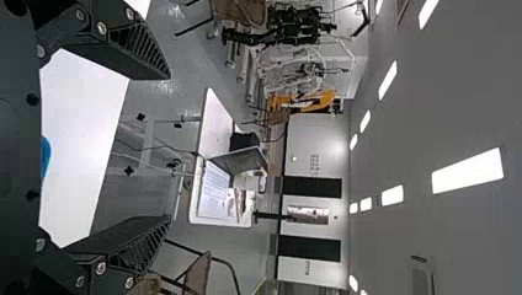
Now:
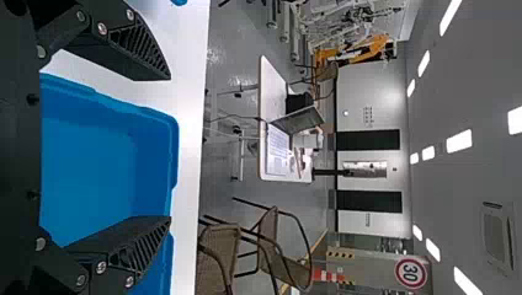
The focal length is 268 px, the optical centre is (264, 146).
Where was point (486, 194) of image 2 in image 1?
[415, 248]
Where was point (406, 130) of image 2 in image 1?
[348, 181]
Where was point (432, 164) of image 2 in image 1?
[369, 215]
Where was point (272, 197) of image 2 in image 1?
[209, 239]
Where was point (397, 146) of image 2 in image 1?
[338, 195]
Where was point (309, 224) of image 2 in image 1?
[247, 270]
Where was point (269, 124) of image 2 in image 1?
[207, 161]
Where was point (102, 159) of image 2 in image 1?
out of view
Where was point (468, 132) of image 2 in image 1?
[400, 187]
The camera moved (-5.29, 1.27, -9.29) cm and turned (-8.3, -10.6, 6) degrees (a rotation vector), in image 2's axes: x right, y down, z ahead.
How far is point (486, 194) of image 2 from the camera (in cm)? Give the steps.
Same point in image 1: (415, 248)
Lens distortion: small
Without the rotation = (415, 248) rotated by (8.3, 10.6, -6) degrees = (489, 196)
Shift in x = 489 − 486 = 3 px, too small to triangulate
Depth by eye ≈ 357.1 cm
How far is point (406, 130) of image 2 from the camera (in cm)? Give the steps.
Same point in image 1: (348, 181)
Lens distortion: small
Without the rotation = (348, 181) rotated by (8.3, 10.6, -6) degrees = (407, 131)
Shift in x = 407 − 406 = 1 px, too small to triangulate
Depth by eye ≈ 757.0 cm
